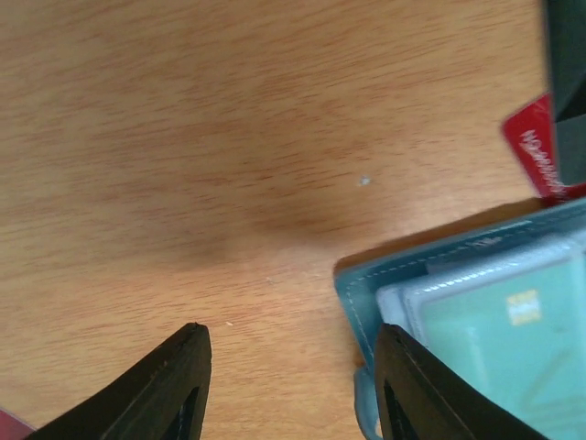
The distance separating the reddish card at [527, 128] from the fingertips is 8.4 cm.
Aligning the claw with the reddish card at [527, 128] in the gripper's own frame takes 6.1 cm right and 5.2 cm up.
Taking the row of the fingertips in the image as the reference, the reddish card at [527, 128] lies above it.
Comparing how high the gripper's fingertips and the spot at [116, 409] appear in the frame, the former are higher.
